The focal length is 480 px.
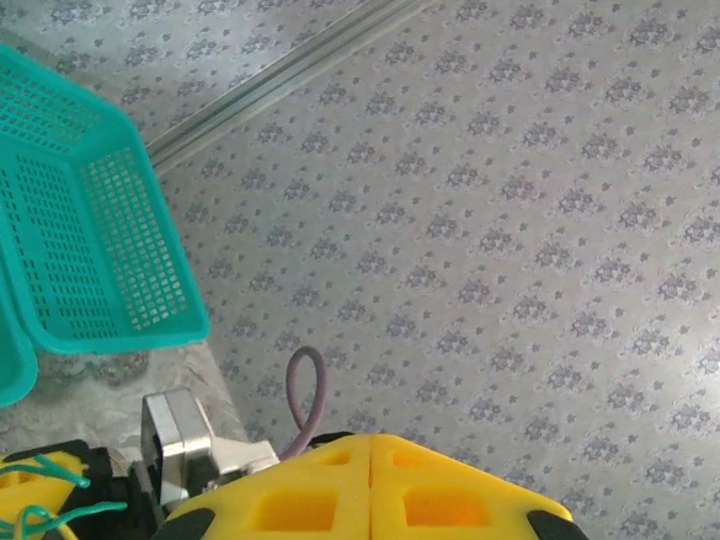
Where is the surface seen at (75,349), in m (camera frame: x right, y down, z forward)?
(-0.251, 0.071, 0.422)

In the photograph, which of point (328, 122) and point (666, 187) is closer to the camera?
point (666, 187)

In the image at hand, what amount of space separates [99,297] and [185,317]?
4.41 inches

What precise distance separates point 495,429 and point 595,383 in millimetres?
165

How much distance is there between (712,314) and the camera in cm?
67.2

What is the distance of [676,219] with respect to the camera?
0.686 meters

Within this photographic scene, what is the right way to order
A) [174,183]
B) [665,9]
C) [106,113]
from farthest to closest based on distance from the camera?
[174,183]
[665,9]
[106,113]

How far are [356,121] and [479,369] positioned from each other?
457 millimetres

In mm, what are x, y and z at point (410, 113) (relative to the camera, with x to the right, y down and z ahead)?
(83, -256, 796)

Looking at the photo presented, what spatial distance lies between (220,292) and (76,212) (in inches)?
11.30

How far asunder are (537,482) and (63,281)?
2.355ft

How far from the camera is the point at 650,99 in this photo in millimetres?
700

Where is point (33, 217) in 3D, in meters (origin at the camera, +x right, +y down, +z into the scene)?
(-0.396, -0.064, 0.584)

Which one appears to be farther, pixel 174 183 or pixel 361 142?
pixel 174 183

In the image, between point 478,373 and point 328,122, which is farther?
point 328,122

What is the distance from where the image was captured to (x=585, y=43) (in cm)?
72.6

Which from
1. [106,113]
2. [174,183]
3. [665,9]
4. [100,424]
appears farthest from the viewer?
[174,183]

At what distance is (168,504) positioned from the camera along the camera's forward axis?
27.3cm

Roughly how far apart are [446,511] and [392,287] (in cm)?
72.6

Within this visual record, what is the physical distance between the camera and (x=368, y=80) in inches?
32.15

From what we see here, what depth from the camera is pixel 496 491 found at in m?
0.067

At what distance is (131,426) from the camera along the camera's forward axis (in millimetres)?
577

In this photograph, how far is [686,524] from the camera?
2.210 feet
